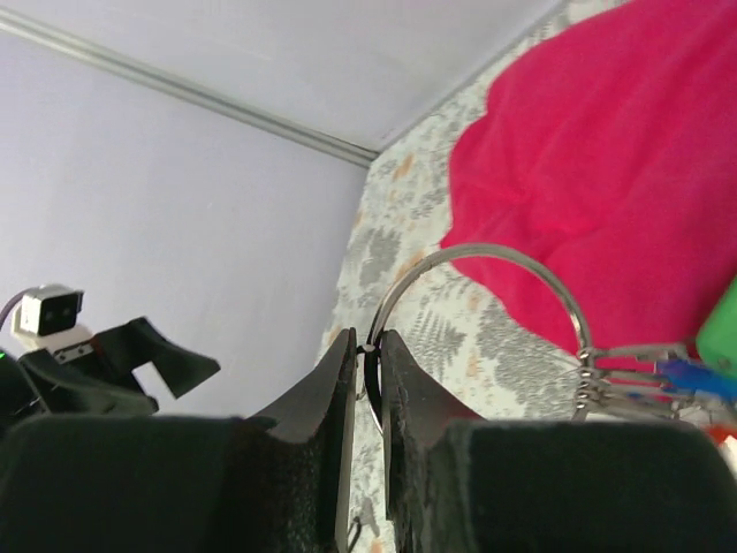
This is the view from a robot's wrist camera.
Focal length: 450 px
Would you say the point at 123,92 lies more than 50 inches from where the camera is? No
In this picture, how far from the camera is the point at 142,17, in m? 0.655 meters
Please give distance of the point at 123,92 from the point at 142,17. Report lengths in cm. 21.8 centimeters
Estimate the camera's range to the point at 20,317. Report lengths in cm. 42.7 centimeters
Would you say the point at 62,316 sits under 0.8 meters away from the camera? Yes
